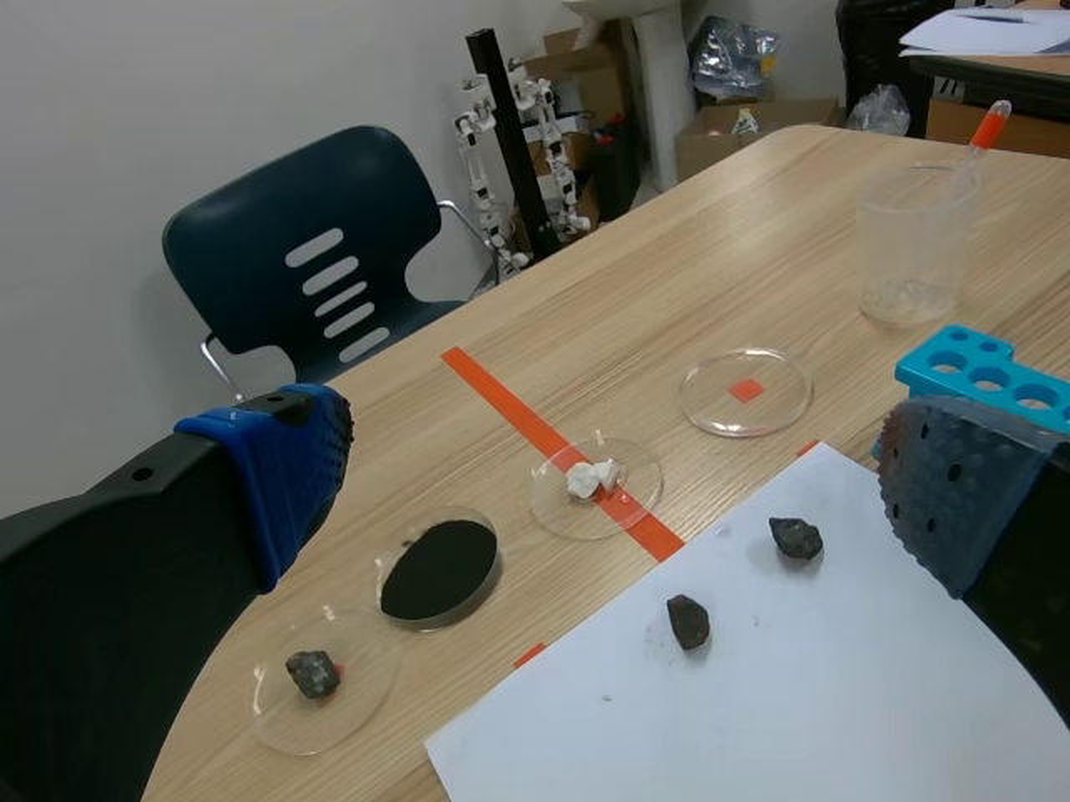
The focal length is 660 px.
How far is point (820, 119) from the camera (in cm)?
181.0
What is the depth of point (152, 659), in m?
0.07
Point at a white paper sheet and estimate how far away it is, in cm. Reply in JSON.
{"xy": [845, 684], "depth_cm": 30.7}
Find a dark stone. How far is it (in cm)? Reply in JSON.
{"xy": [689, 619], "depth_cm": 33.4}
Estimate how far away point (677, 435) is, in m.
0.46
